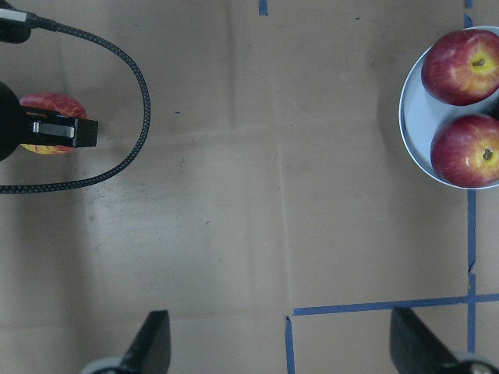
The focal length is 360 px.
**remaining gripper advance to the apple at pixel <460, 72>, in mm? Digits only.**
217

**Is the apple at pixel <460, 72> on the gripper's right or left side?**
right

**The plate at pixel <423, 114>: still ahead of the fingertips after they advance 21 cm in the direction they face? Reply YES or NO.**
YES.

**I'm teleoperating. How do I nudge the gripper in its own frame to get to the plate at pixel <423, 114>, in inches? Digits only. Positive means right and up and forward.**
[7.5, 4.6, 11.1]

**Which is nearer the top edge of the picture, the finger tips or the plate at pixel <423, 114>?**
The plate at pixel <423, 114>.

